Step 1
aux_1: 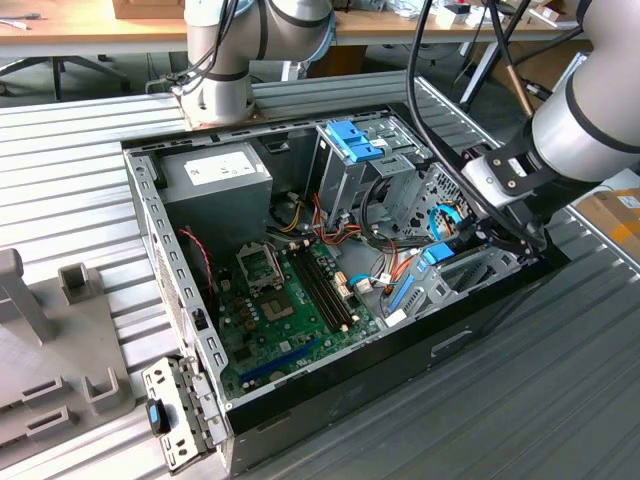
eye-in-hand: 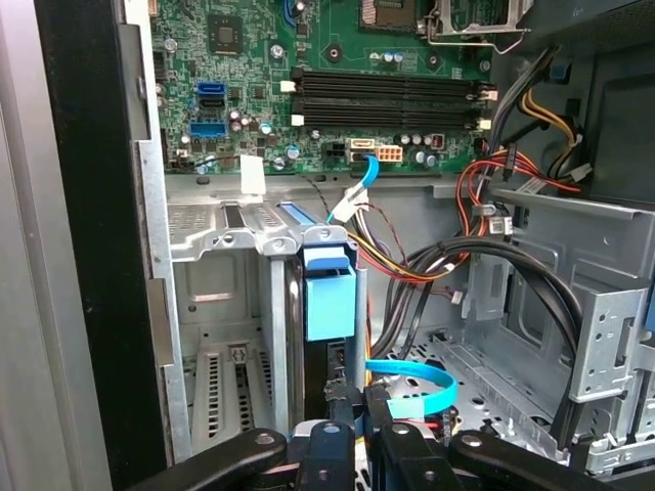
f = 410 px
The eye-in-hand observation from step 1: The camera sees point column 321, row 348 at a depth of 176 mm.
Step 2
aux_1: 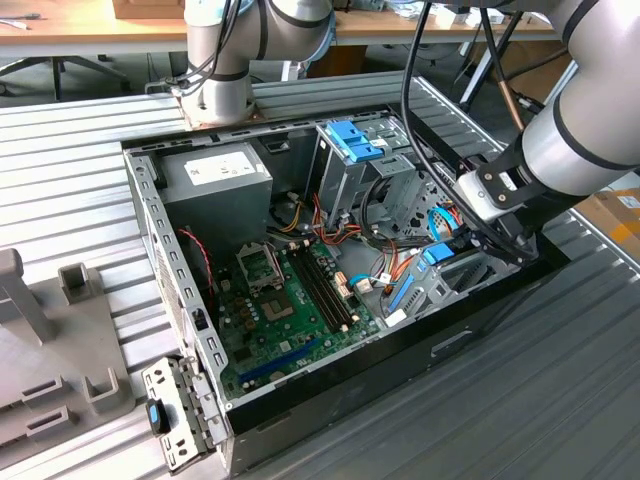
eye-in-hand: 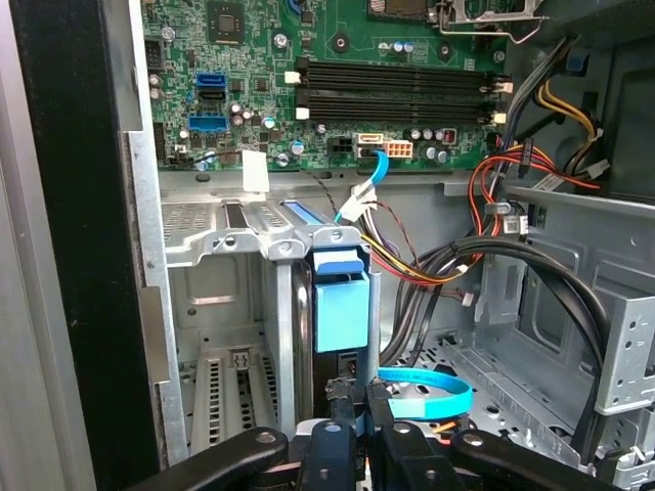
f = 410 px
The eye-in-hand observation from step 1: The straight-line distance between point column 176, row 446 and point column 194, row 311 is 168 mm.
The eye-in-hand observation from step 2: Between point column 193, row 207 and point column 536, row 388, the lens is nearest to point column 193, row 207.
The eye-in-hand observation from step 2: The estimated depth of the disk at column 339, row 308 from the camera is 153 mm.
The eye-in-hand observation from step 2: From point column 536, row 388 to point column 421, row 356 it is 87 mm.
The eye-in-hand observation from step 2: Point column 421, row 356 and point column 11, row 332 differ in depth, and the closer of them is point column 11, row 332.
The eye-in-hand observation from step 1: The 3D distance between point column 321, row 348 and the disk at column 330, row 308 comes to 20 mm.
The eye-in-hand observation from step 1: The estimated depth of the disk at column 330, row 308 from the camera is 168 mm.
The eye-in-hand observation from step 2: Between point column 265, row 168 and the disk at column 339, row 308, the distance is 103 mm.
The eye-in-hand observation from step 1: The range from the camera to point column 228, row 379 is 275 mm.
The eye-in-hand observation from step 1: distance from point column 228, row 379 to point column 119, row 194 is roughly 186 mm
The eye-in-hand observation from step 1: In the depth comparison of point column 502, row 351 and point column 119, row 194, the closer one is point column 119, row 194.
